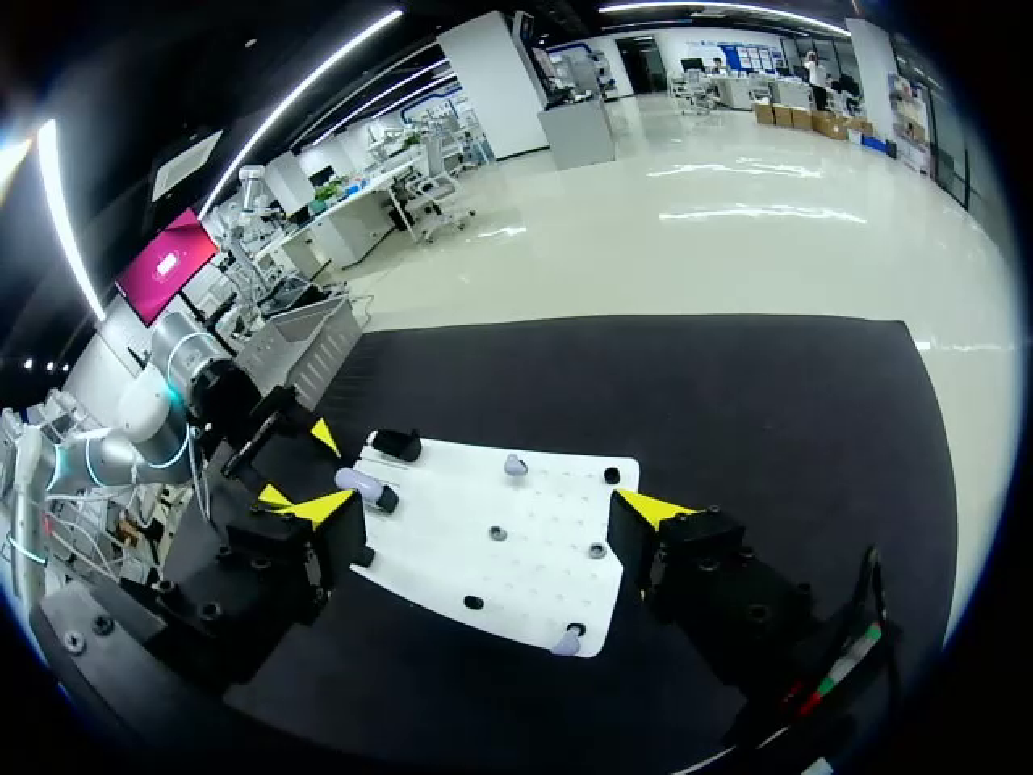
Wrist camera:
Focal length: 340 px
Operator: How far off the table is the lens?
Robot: The camera is at 26.4 cm.
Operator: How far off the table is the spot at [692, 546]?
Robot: It's 18.4 cm up.
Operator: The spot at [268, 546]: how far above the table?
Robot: Its height is 21.9 cm.
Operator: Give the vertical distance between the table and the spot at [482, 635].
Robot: Its height is 0.0 cm.
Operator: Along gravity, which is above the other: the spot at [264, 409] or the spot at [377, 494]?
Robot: It's the spot at [264, 409].
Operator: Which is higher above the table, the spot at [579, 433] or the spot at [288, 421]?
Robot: The spot at [288, 421] is higher.
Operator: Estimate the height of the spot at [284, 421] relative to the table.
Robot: It's 8.6 cm up.
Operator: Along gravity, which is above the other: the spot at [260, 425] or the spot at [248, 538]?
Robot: The spot at [248, 538] is higher.
